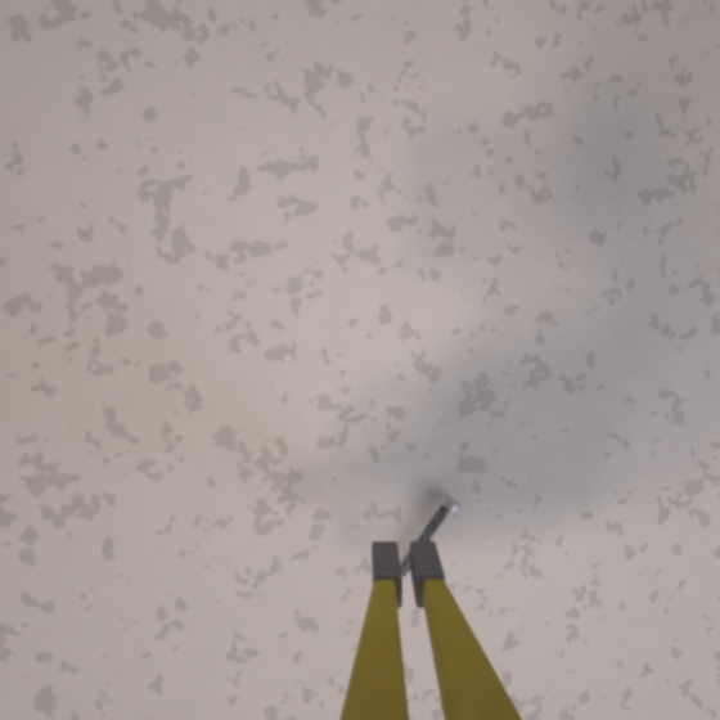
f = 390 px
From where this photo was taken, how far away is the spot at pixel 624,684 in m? 0.151
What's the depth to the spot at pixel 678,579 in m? 0.150
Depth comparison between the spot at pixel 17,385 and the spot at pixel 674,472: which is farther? spot at pixel 674,472
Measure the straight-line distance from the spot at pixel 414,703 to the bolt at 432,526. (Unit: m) 0.070
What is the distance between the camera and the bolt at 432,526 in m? 0.134
